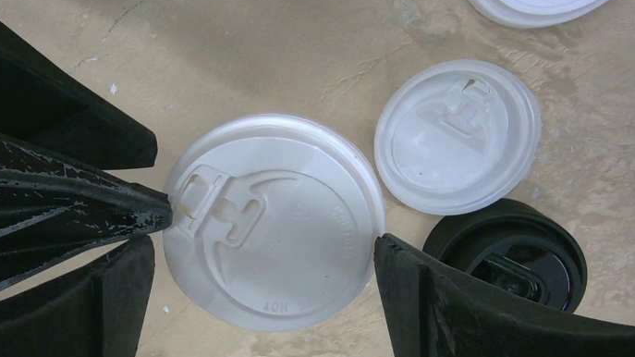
Between the white lid at (273, 188) and the black lid at (501, 243), which has the larger pixel column number, counting from the image's left edge: the black lid at (501, 243) or the white lid at (273, 188)?
[a] the black lid
[b] the white lid
Answer: a
Suppose the black lid at (501, 243) gets packed so it sits right over the white lid at (273, 188). In the photo, does the black lid at (501, 243) move left or right?
[a] right
[b] left
Answer: b
Raising the minimum range of a depth filter until one of the white lid at (273, 188) or the black lid at (501, 243) is dropped, which goes first?
[a] the black lid
[b] the white lid
Answer: b
